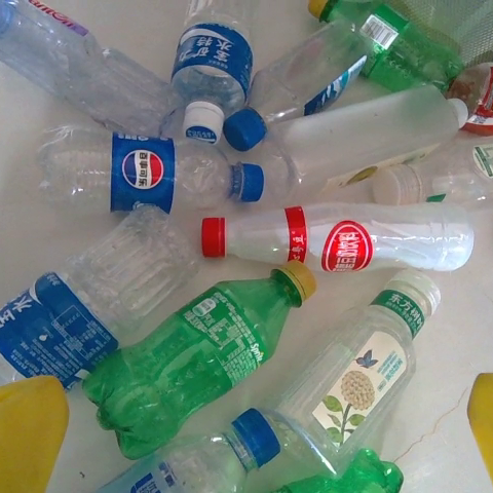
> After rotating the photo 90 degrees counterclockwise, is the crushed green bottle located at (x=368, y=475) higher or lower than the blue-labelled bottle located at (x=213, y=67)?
higher
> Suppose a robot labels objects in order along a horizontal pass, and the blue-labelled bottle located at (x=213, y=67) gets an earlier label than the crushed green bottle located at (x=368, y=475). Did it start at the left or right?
left
